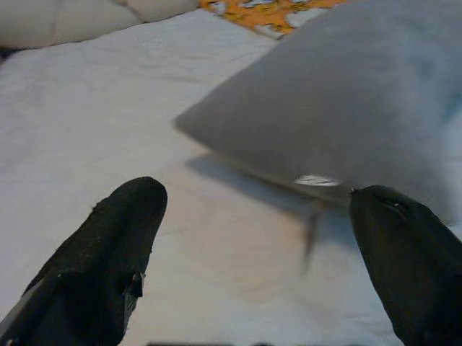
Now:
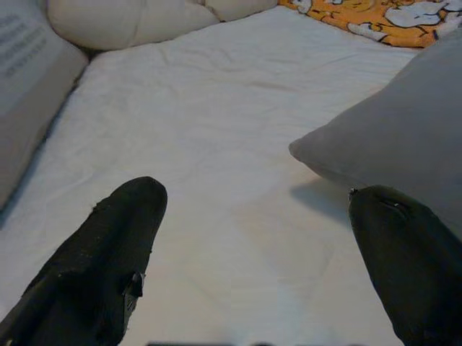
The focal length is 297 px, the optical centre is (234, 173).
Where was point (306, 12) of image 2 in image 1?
[221, 14]
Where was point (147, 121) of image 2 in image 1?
[63, 114]
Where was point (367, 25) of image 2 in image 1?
[268, 26]
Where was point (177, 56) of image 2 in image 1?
[97, 54]
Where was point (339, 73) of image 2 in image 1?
[241, 67]
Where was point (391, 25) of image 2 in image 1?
[288, 27]
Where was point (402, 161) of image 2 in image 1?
[241, 120]
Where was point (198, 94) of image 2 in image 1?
[114, 88]
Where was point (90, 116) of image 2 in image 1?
[3, 112]
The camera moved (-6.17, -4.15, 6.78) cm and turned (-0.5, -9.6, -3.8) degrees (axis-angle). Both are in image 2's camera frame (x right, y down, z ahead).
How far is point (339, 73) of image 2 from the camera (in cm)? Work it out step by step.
Same point in image 1: (241, 67)
Lens distortion: small
With the camera's turn undone = (241, 67) rotated by (0.5, 9.6, 3.8) degrees = (299, 64)
Shift in x = 299 - 339 = -40 px
Pixels from centre = 299 - 234 = 65 px
Depth = (focal length · move right - pixels from centre · move ahead) / shift = (297 · (-6.17) - 65 · 6.78) / (-40) = (-1832.49 - 440.7) / (-40) = -2273.19 / (-40) = 56.8 cm
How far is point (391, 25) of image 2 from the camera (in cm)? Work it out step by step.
Same point in image 1: (288, 27)
Lens distortion: small
With the camera's turn undone = (288, 27) rotated by (0.5, 9.6, 3.8) degrees = (352, 22)
Shift in x = 352 - 391 = -39 px
Pixels from centre = 352 - 234 = 118 px
Depth = (focal length · move right - pixels from centre · move ahead) / shift = (297 · (-6.17) - 118 · 6.78) / (-39) = (-1832.49 - 800.04) / (-39) = -2632.53 / (-39) = 67.5 cm
